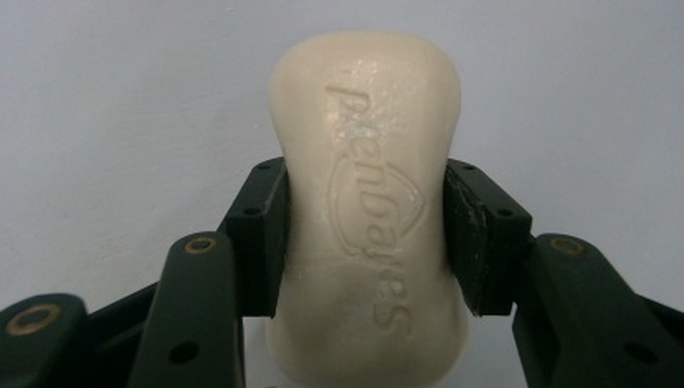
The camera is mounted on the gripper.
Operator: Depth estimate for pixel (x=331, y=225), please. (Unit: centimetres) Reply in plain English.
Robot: Seen from the camera, pixel (x=331, y=225) lies at a depth of 7.9 cm.
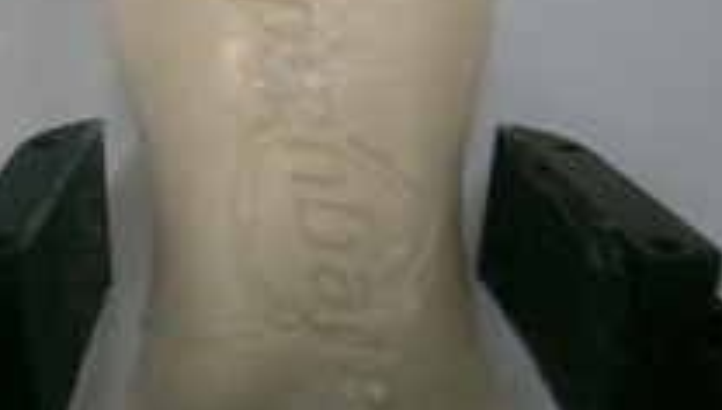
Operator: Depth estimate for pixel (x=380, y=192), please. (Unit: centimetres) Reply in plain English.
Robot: Seen from the camera, pixel (x=380, y=192) lies at a depth of 8.0 cm.
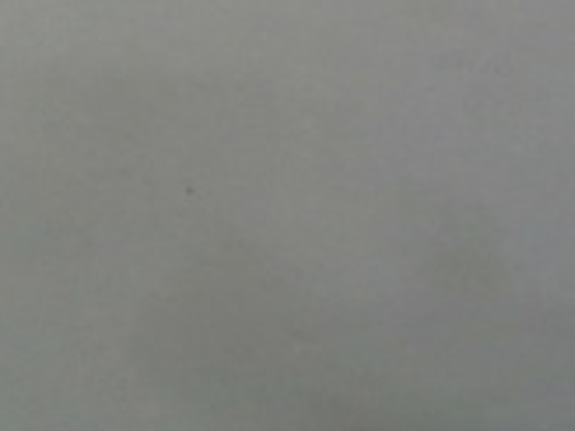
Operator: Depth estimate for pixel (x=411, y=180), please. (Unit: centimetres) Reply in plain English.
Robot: Seen from the camera, pixel (x=411, y=180) lies at a depth of 16.7 cm.
